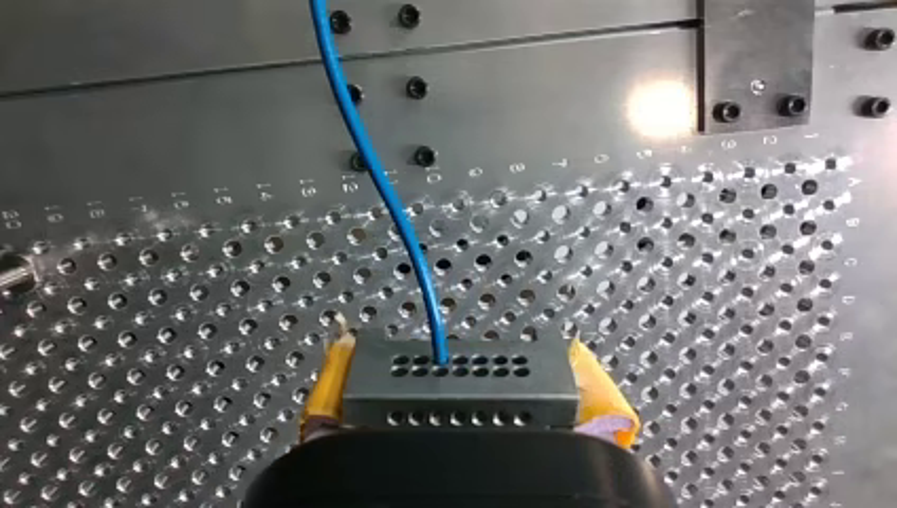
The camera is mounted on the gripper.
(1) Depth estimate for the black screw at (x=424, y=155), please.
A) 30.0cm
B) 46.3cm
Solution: A)
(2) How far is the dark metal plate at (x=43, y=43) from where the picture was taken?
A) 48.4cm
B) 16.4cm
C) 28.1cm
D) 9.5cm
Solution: C)
